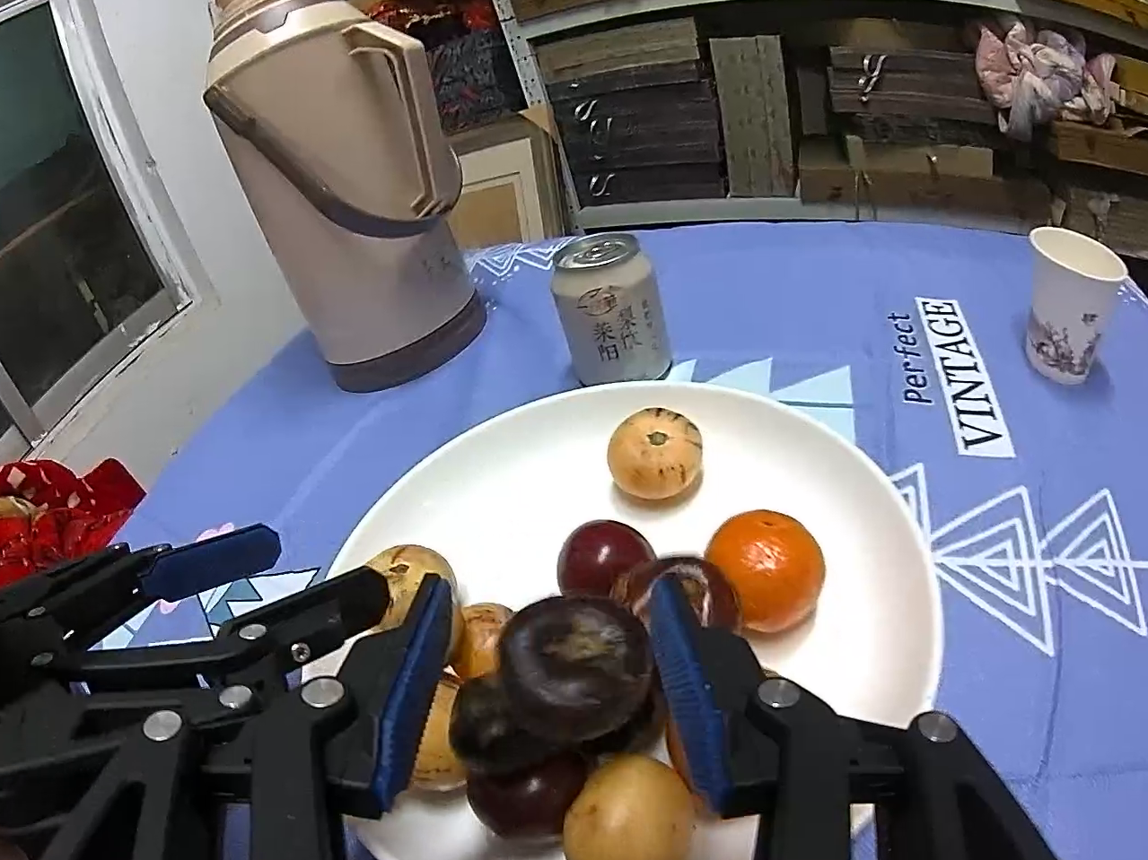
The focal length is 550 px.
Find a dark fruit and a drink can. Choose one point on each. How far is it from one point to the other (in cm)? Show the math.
Dark fruit: at (600, 551), depth ≈ 20.5 cm
Drink can: at (604, 281), depth ≈ 30.2 cm
Offset across the image ≈ 13.5 cm
Depth offset = 30.2 - 20.5 = 9.7 cm
Distance = √(offset across the image² + depth offset²) = √(13.5² + 9.7²) = 16.6 cm
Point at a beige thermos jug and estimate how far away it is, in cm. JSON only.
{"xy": [320, 102], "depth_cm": 31.2}
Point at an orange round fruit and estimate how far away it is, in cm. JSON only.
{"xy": [769, 556], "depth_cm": 17.7}
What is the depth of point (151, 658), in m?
0.091
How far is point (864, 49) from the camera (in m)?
0.769
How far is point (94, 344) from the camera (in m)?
1.005
